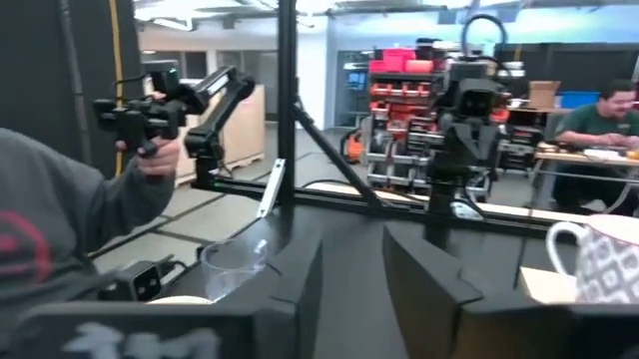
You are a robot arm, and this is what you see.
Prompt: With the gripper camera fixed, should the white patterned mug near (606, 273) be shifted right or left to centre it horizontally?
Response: left

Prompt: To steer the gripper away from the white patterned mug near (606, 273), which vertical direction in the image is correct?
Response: up

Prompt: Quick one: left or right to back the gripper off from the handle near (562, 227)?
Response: left

